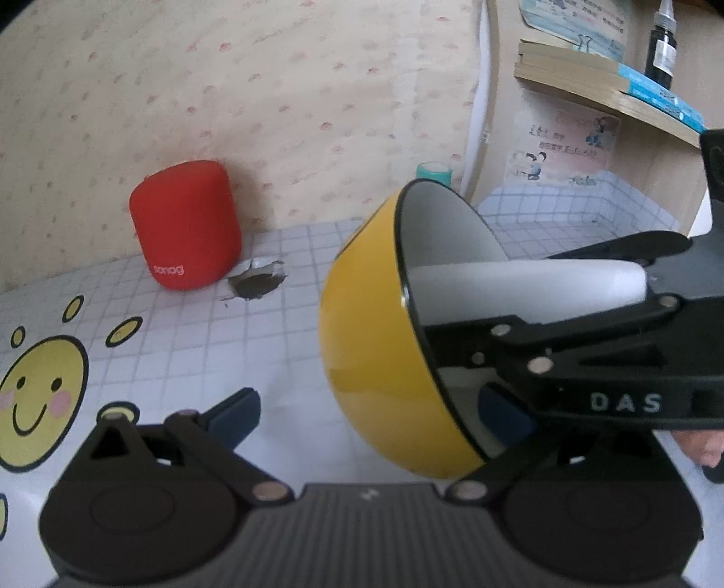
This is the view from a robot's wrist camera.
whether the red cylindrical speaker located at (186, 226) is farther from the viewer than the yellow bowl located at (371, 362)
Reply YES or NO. YES
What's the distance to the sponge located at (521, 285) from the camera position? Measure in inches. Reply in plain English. Measured from the camera, the sponge located at (521, 285) is 4.5 inches away.
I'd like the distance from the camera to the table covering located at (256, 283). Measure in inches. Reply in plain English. The estimated depth of the table covering located at (256, 283) from the camera is 9.0 inches.
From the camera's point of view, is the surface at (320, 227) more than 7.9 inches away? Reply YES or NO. YES
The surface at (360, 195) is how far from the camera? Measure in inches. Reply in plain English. In this image, the depth of the surface at (360, 195) is roughly 10.9 inches.
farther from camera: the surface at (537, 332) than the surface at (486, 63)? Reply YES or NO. NO
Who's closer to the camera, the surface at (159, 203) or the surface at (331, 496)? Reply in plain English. Between the surface at (159, 203) and the surface at (331, 496), the one closer to the camera is the surface at (331, 496).
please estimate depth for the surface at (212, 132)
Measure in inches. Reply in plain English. The picture puts the surface at (212, 132) at a depth of 8.1 inches.
